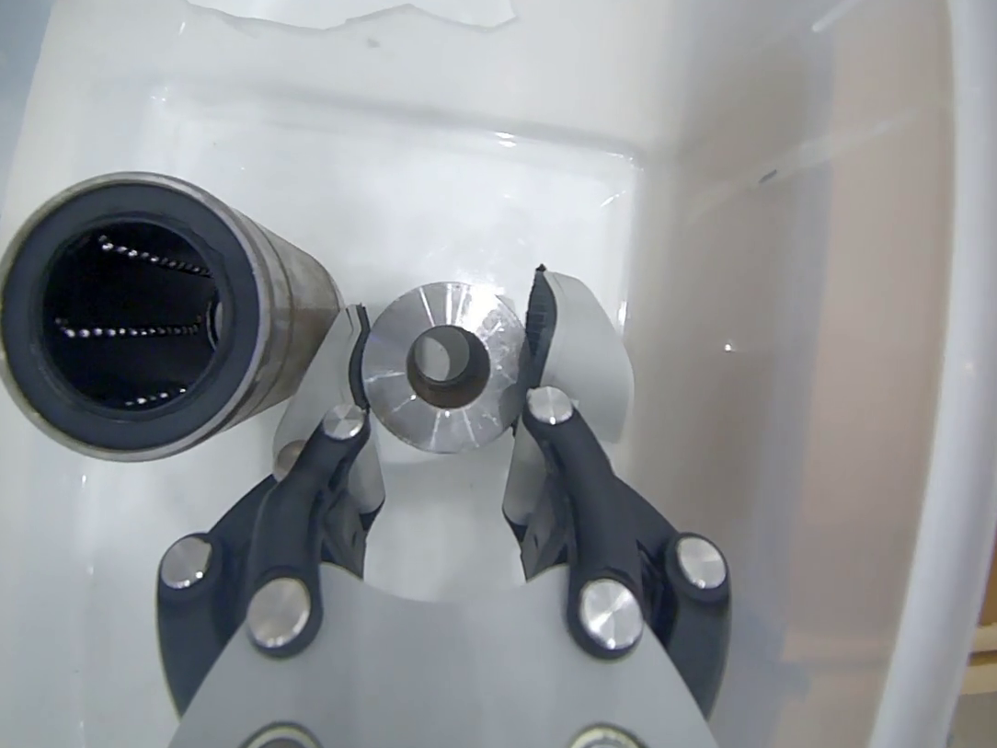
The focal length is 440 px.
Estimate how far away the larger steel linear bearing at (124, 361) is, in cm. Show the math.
Real size: about 5.0 cm
Endpoints: (72, 448), (222, 203)
Apparent size = sqrt((222 - 72)^2 + (448 - 203)^2) = 287 px
Depth = focal length * real size / apparent size = 440 * 5.0 / 287 = 7.7 cm
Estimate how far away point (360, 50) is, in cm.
11.9
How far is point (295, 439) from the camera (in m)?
0.091
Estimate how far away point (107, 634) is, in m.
0.137
